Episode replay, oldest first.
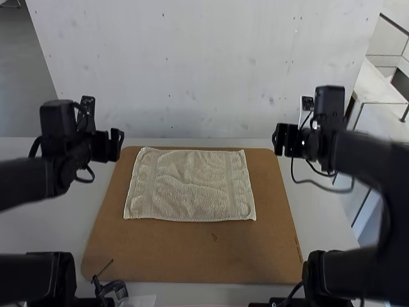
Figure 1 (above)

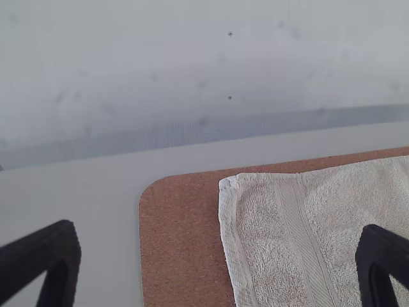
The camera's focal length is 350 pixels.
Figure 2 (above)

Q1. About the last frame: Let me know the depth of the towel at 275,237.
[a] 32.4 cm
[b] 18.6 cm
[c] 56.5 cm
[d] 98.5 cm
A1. [a]

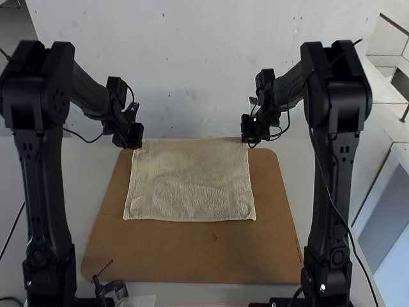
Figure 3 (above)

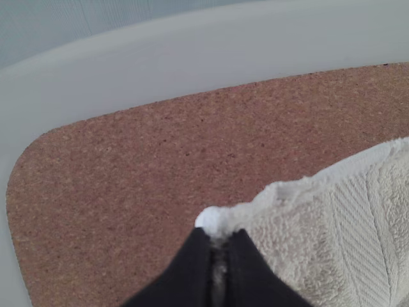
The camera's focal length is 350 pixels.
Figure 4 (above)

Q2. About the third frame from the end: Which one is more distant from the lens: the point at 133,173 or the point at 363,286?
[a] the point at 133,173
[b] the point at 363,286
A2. [a]

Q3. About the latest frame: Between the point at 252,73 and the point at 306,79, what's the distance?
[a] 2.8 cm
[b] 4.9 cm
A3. [a]

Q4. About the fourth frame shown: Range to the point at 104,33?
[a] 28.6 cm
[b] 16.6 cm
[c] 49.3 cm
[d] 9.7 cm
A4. [b]

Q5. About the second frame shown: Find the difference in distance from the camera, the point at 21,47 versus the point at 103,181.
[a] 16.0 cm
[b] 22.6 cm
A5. [a]

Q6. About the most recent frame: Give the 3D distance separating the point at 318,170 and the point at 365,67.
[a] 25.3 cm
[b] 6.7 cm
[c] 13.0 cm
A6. [b]

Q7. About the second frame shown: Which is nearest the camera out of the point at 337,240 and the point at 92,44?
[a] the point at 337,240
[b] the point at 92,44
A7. [a]

